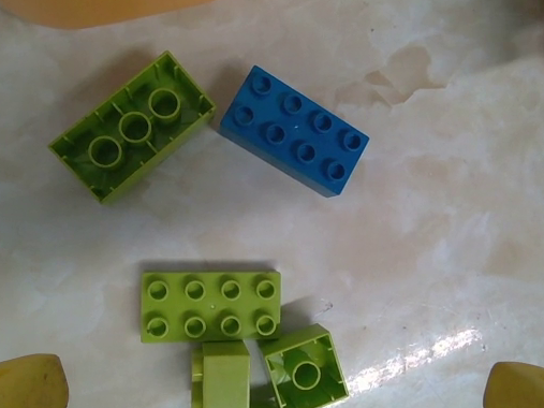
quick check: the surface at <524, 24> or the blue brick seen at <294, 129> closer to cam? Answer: the blue brick seen at <294, 129>
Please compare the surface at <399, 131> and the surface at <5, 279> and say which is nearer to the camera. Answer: the surface at <5, 279>
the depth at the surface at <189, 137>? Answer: 19.4 cm
